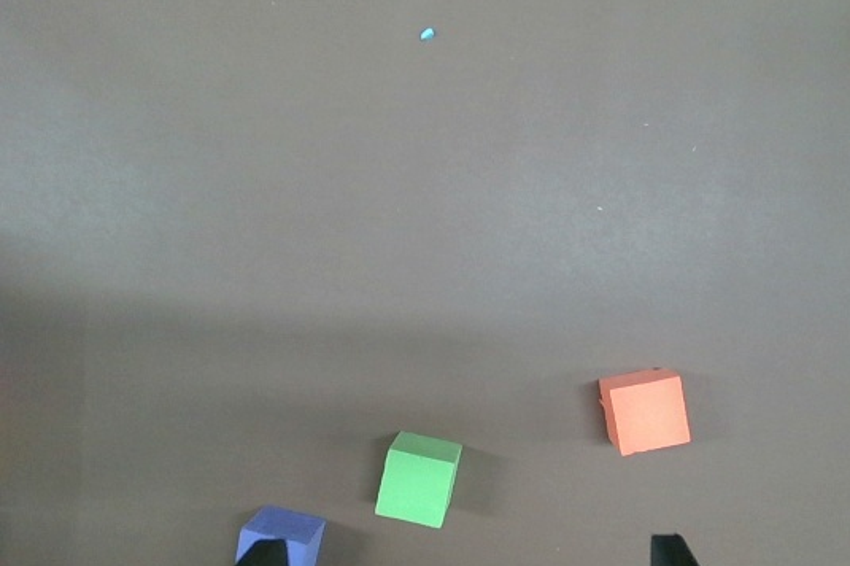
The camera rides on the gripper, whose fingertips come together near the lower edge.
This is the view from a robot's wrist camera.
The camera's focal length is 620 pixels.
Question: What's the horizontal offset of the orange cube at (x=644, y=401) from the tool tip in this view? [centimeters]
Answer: right: 12.6

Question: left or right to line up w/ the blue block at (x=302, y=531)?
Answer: left

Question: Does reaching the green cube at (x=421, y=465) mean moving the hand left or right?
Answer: left

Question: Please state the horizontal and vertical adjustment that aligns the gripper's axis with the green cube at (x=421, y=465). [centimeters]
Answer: left: 6.3, then down: 10.5

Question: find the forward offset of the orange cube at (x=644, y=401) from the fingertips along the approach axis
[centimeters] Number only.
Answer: 35.1

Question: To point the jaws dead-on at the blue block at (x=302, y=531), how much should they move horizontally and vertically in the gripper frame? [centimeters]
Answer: left: 17.5, then down: 17.5

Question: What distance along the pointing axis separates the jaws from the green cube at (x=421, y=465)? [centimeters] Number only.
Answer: 35.2

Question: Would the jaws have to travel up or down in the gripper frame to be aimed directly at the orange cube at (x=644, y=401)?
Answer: down

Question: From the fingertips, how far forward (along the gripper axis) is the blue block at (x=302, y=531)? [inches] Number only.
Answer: 14.7

